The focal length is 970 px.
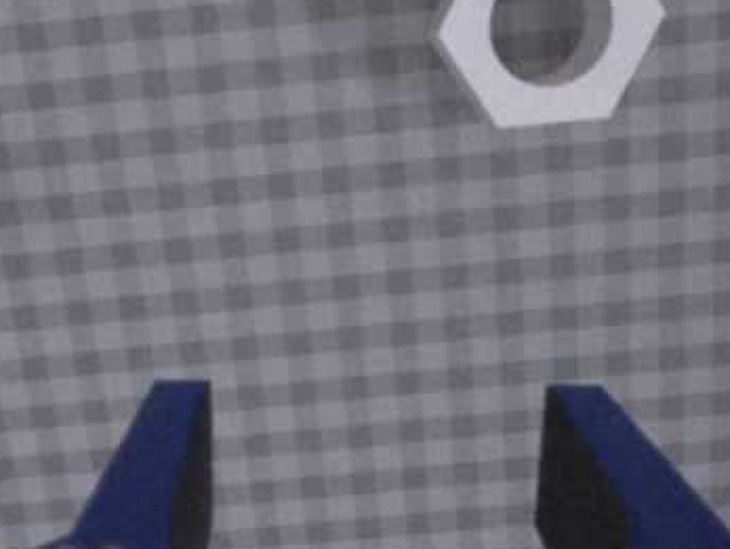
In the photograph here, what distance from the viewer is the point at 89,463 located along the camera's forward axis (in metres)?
0.234

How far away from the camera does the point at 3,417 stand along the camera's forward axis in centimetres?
23.0

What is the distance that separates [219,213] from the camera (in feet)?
0.723

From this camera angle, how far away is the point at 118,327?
22.6cm

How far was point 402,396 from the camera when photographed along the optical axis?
23.5 cm

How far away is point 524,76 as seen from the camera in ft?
0.712

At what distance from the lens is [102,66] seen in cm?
21.1

